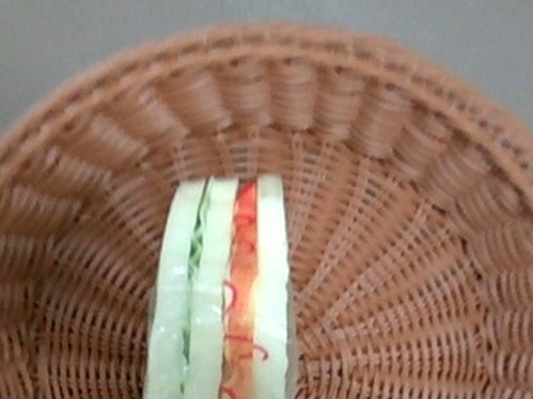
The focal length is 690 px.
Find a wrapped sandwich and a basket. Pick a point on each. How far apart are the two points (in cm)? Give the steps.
Wrapped sandwich: pixel (218, 371), depth ≈ 23.8 cm
Basket: pixel (432, 337), depth ≈ 31.9 cm
Difference across the image ≈ 9.9 cm
Depth difference = 31.9 - 23.8 = 8.1 cm
Total distance = √(difference across the image² + depth difference²) = √(9.9² + 8.1²) = 12.8 cm
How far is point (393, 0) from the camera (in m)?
0.32
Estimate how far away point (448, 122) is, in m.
0.27
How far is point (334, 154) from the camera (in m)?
0.31
